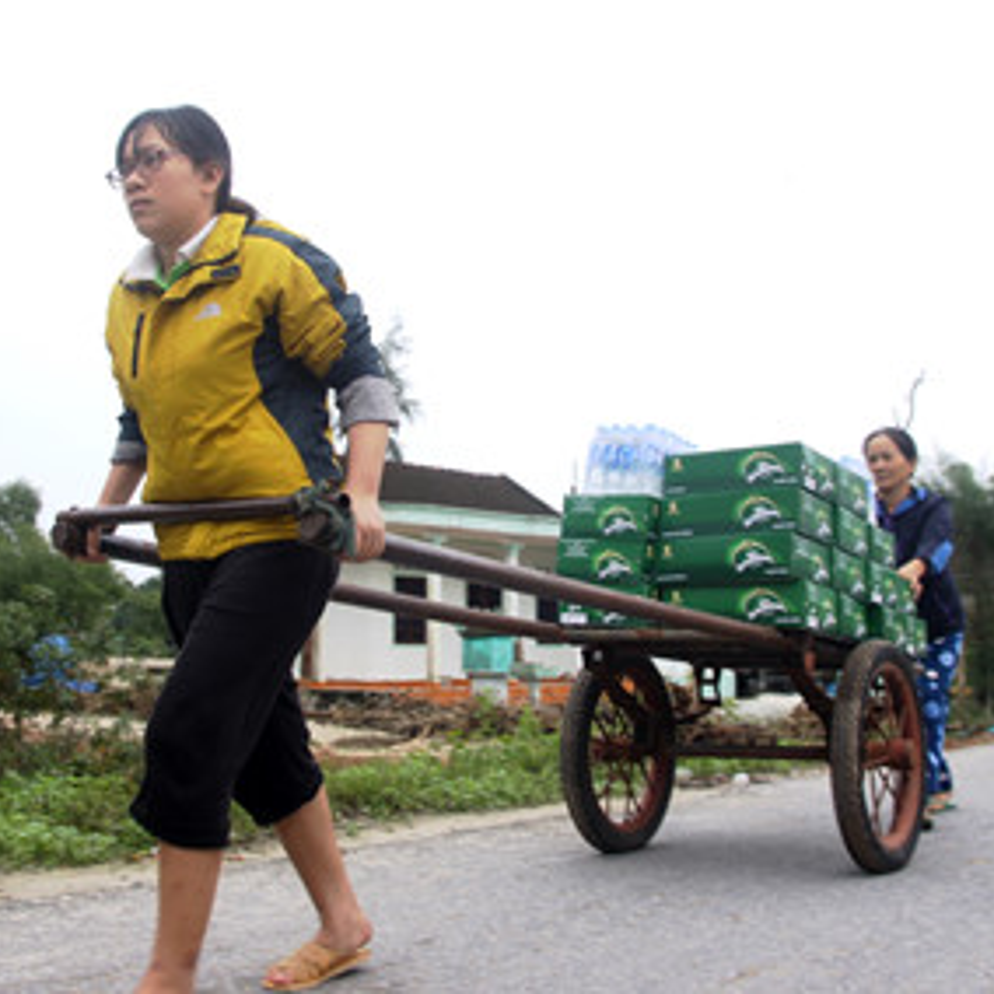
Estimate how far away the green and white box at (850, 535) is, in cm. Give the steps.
Endpoints: (835, 507), (867, 557)
Physical size ≈ 24.9 cm
Size in pixels = sqrt((867 - 835)^2 + (557 - 507)^2) = 59 px
Focal length ≈ 1230 px
Distance from the camera = focal length * physical size / size in pixels = 1230 * 24.9 / 59 = 519.1 cm
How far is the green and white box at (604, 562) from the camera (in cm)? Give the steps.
Endpoints: (555, 560), (653, 565)
Physical size ≈ 38.3 cm
Size in pixels = sqrt((653 - 555)^2 + (565 - 560)^2) = 98 px
Distance from the camera = focal length * physical size / size in pixels = 1230 * 38.3 / 98 = 480.7 cm
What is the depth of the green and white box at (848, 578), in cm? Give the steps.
Endpoints: (834, 548), (867, 600)
Physical size ≈ 25.4 cm
Size in pixels = sqrt((867 - 834)^2 + (600 - 548)^2) = 62 px
Distance from the camera = focal length * physical size / size in pixels = 1230 * 25.4 / 62 = 503.9 cm
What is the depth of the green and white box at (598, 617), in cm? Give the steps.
Endpoints: (560, 612), (649, 624)
Physical size ≈ 33.2 cm
Size in pixels = sqrt((649 - 560)^2 + (624 - 612)^2) = 90 px
Distance from the camera = focal length * physical size / size in pixels = 1230 * 33.2 / 90 = 453.7 cm
